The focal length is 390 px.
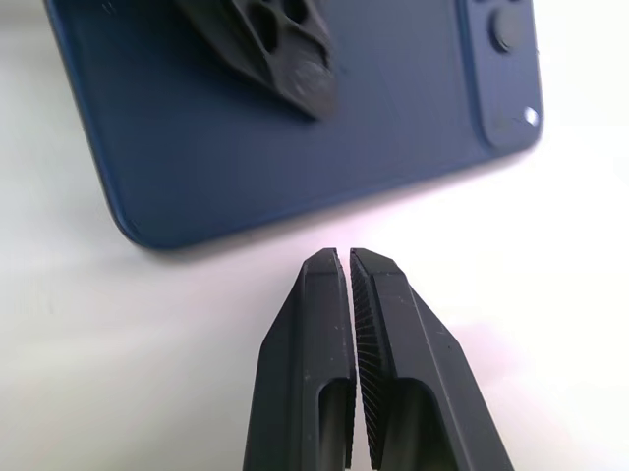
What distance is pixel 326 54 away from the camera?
0.099m

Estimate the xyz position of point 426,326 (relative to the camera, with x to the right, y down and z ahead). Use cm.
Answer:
(2.0, 1.6, 6.7)

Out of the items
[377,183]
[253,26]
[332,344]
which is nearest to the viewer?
[332,344]

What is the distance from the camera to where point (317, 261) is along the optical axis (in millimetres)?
83

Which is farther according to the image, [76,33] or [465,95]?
[465,95]

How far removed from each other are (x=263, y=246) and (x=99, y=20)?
0.213ft

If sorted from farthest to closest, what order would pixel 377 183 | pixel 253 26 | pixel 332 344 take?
pixel 377 183 > pixel 253 26 > pixel 332 344

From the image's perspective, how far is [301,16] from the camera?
0.091 m

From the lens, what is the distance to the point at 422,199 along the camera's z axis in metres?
0.135

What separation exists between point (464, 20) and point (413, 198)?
6.2cm

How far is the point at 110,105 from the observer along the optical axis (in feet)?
0.286

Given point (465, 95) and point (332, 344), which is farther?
point (465, 95)

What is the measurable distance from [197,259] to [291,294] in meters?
0.035

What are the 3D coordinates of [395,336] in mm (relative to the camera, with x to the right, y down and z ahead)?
(14, 16, 63)

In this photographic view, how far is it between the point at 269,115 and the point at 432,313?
0.064m

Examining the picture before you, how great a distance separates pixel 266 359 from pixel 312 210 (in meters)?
0.055

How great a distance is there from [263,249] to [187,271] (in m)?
0.021

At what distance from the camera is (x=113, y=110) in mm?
88

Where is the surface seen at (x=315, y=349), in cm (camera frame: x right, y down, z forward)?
(0.1, 1.8, 6.1)

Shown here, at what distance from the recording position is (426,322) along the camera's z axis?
0.068 meters

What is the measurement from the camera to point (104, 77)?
0.283ft

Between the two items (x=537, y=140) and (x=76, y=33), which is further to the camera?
(x=537, y=140)

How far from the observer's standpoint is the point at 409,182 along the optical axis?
0.414 ft
